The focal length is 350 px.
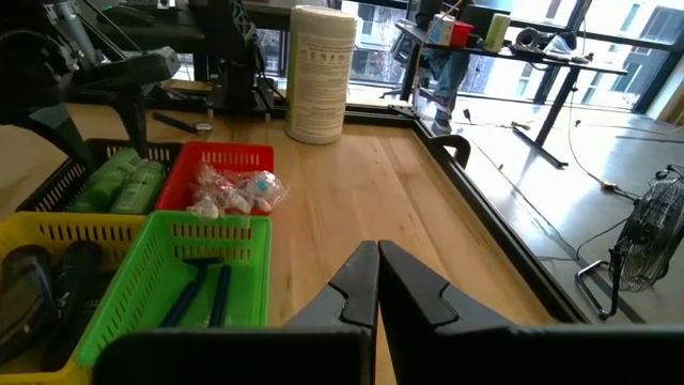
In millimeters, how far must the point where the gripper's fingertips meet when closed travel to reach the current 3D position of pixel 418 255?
322

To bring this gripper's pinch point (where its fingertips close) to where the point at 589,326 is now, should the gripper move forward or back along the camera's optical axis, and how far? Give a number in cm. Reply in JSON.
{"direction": "back", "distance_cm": 7.3}

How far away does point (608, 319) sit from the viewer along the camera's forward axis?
1486 millimetres

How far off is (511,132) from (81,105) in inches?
139.30

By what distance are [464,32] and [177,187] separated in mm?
2352

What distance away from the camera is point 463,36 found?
2.275 metres

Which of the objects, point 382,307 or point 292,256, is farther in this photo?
point 292,256

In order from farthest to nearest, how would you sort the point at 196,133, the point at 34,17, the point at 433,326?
the point at 196,133, the point at 34,17, the point at 433,326

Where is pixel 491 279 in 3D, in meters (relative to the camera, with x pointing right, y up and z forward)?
(0.164, -0.101, 0.399)

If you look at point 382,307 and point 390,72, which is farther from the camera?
point 390,72

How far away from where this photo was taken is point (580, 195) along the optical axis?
8.188 ft

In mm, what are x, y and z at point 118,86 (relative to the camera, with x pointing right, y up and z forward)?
(-207, 95, 306)

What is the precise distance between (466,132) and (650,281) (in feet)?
6.391

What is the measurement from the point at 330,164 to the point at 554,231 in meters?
1.954

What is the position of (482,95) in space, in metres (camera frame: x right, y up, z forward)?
(1.424, 1.035, 3.676)

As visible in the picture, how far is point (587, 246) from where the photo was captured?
195.9cm

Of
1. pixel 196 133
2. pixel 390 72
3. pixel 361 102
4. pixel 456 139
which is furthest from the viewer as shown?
pixel 390 72

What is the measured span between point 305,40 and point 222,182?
0.924 ft

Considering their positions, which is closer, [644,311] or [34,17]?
[34,17]

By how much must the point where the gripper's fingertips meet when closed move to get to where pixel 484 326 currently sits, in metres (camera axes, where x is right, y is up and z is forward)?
(0.012, -0.004, -0.052)

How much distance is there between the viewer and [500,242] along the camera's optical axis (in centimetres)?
45.5

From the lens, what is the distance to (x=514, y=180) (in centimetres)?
255.0

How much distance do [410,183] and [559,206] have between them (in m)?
2.193

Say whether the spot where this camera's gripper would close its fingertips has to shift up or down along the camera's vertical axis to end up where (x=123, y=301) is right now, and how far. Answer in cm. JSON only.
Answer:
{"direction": "down", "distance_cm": 6.3}

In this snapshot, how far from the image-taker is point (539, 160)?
291.4 centimetres

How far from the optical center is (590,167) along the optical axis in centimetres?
292.3

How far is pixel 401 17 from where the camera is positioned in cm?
325.2
